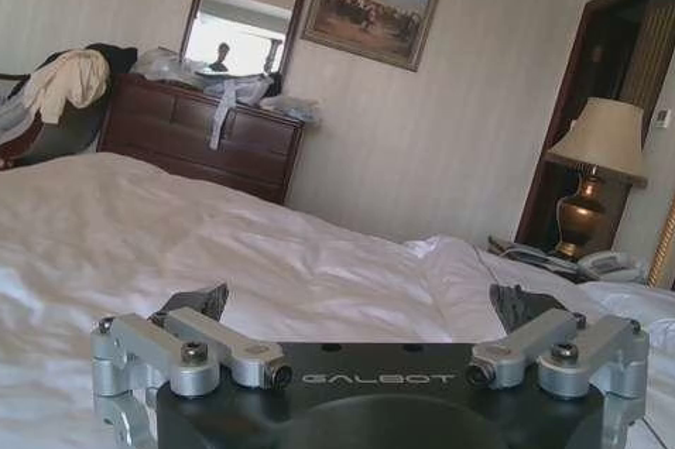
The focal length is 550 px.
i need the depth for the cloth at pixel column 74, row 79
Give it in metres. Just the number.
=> 2.981
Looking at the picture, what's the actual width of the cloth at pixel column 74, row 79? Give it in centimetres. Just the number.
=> 29.2
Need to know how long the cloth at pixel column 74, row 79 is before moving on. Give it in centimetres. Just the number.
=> 47.6
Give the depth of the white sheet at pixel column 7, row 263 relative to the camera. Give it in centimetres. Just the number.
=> 78.1
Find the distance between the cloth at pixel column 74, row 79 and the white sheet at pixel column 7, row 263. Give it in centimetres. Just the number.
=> 246.8
